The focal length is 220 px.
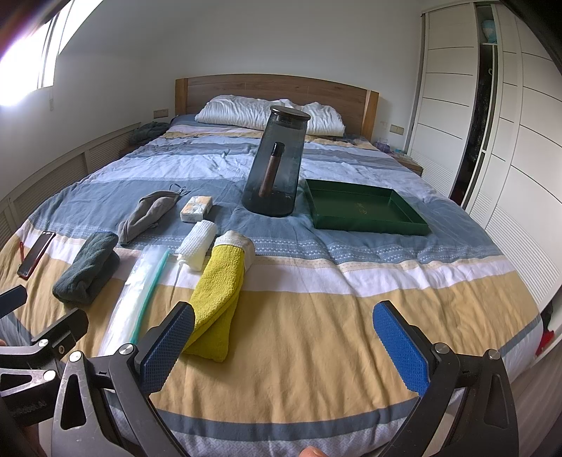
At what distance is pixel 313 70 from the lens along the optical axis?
1.487 meters

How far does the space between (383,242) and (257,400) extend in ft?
1.457

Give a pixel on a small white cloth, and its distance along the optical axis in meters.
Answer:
(198, 242), 0.406 meters

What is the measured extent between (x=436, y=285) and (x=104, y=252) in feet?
2.241

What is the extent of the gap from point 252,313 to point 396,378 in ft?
0.814

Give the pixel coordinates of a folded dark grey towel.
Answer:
(87, 269)

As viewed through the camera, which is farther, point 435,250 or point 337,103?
point 337,103

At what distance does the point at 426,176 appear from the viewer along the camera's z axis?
5.364 ft

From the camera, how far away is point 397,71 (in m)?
1.418

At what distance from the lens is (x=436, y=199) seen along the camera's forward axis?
77.9 centimetres

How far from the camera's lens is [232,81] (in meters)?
1.492

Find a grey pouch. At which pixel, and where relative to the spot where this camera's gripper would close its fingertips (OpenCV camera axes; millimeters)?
(147, 214), offset (-316, -100, 309)

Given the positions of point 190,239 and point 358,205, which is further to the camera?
point 358,205

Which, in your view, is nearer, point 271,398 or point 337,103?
point 271,398

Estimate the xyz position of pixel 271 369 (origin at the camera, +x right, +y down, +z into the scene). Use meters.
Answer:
(-0.015, 0.170, 0.255)

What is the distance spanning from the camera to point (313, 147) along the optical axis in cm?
120.2

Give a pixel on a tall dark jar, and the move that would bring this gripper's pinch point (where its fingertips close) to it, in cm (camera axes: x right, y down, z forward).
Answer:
[277, 165], offset (-1.3, -20.9, 34.4)

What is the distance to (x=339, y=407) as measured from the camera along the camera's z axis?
0.217m

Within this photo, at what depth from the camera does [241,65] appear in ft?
4.709

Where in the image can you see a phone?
(35,254)

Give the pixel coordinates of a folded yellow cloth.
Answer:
(220, 291)

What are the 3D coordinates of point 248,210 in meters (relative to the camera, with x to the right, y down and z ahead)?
(-0.087, -0.081, 0.555)

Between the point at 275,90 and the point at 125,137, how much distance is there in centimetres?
143.6
